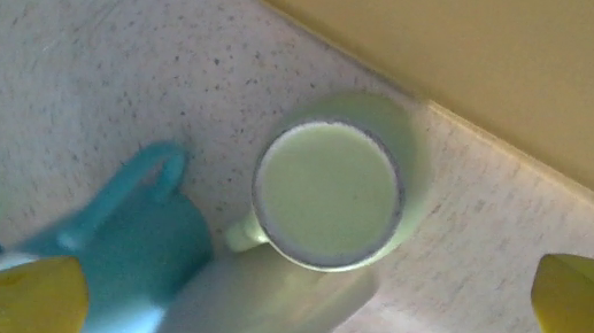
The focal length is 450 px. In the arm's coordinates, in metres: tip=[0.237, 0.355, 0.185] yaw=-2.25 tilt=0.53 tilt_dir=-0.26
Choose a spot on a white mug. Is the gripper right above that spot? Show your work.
White mug: pixel (265, 315)
Going straight down, the gripper lands at: (352, 211)
Error right in the picture: about -0.043 m
Error up in the picture: about -0.052 m
Picture right, in the arm's axes = (cos(yaw), sin(yaw)) = (cos(-2.25), sin(-2.25)) = (-0.628, -0.778)
Picture up, in the arm's axes = (-sin(yaw), cos(yaw)) = (0.778, -0.628)
Move = error right * picture right + error up * picture up = -0.043 * (-0.628, -0.778) + (-0.052) * (0.778, -0.628) = (-0.013, 0.066) m
New position = tip + move = (0.237, 0.355) + (-0.013, 0.066) = (0.224, 0.421) m
Length of the move = sqrt((-0.013)^2 + 0.066^2) = 0.067 m
Lined up (within 0.02 m)? 0.067 >= 0.02, so no
